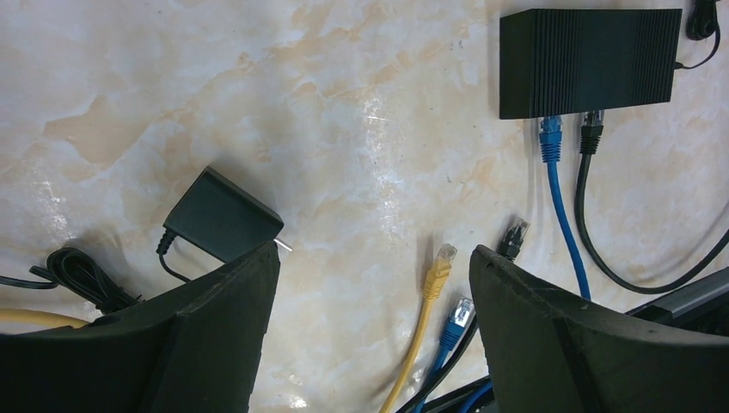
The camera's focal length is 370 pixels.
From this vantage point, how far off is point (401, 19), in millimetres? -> About 222 mm.
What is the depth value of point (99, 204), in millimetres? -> About 187 mm.
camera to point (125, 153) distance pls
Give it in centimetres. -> About 18.6 cm.
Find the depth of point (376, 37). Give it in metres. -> About 0.219 m.
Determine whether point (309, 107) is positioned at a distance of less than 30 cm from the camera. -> Yes.
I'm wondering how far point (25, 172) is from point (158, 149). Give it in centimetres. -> About 5.8 cm.
